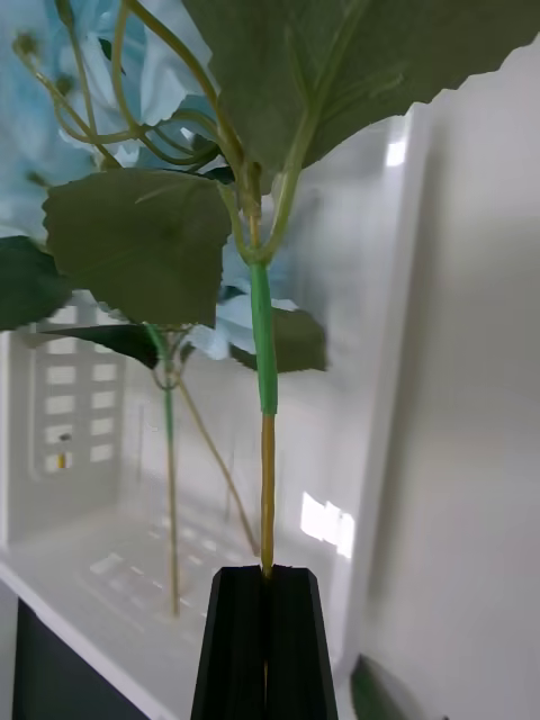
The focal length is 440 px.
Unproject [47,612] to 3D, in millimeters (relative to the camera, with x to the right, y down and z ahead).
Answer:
(-152, 175, 302)

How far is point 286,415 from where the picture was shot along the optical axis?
316 mm

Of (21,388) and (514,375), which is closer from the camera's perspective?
(514,375)

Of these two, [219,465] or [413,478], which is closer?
[413,478]

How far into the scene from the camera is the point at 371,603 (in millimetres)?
291

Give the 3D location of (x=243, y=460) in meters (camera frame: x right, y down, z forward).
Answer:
(-0.019, 0.077, 0.340)

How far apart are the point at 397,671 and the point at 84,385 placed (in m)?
0.323

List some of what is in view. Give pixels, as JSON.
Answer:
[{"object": "blue flower", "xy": [266, 370]}]

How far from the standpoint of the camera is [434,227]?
0.255 meters

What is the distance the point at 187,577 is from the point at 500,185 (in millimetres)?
337

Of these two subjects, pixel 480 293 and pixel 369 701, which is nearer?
pixel 480 293

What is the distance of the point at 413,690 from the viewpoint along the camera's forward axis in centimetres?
27.7

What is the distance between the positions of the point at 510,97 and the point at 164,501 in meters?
0.384

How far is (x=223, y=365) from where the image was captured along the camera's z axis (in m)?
0.347

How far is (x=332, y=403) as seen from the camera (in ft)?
0.965

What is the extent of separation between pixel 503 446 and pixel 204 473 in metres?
0.226

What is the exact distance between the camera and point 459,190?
0.807 ft

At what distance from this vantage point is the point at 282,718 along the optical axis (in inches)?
2.76
